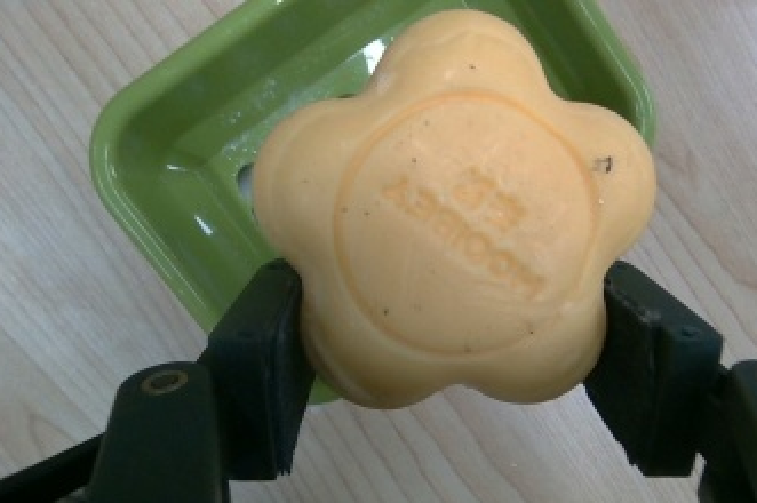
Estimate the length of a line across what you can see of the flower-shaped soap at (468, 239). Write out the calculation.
True size ≈ 5.4 cm
Opposite edges: (361, 95), (575, 383)
Size in pixels = √((575 − 361)² + (383 − 95)²) = 359 px
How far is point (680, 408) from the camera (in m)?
0.071
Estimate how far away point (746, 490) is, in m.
0.061
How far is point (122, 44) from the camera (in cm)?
14.6
